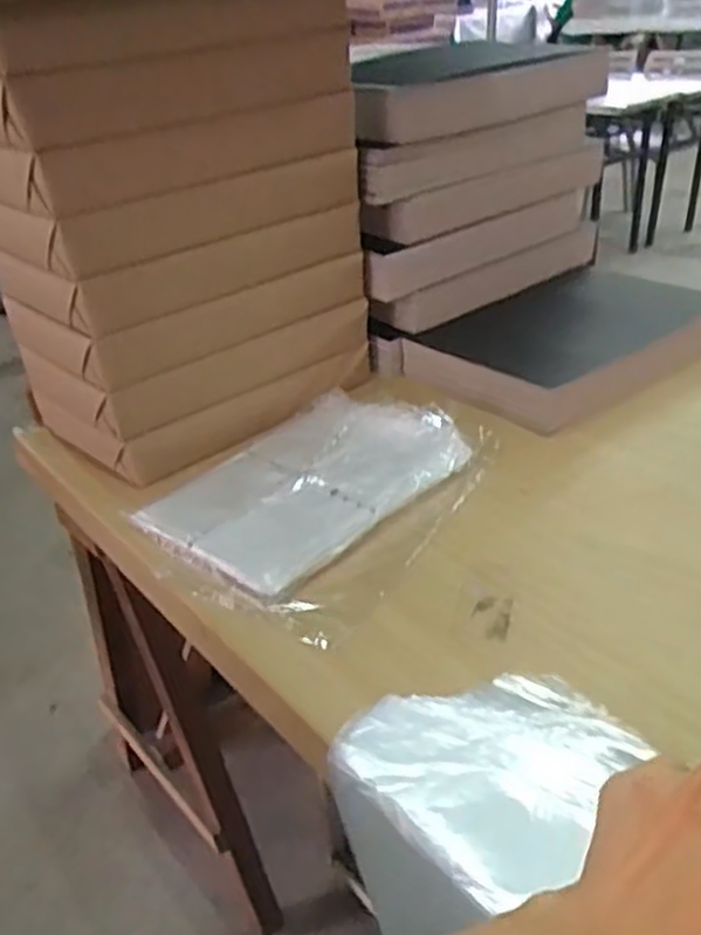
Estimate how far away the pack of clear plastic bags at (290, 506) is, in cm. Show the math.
Edge pixels: (225, 607), (429, 405)
Real span ≈ 31.8 cm
Span in the image = √((429 − 225)² + (607 − 405)²) = 287 px
Focal length ≈ 810 px
Distance = focal length × real span / span in the image = 810 × 31.8 / 287 = 89.7 cm
